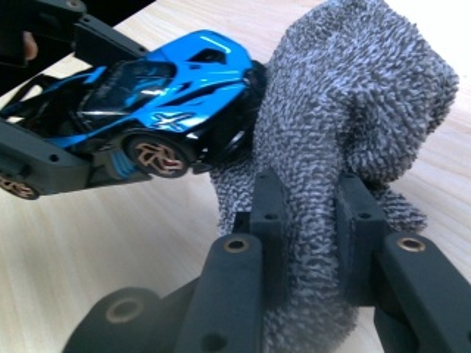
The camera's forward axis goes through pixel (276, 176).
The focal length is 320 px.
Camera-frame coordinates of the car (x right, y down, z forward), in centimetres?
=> (-4.1, -2.0, 10.7)
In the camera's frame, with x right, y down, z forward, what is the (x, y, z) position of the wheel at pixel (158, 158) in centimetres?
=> (-4.1, -0.6, 11.2)
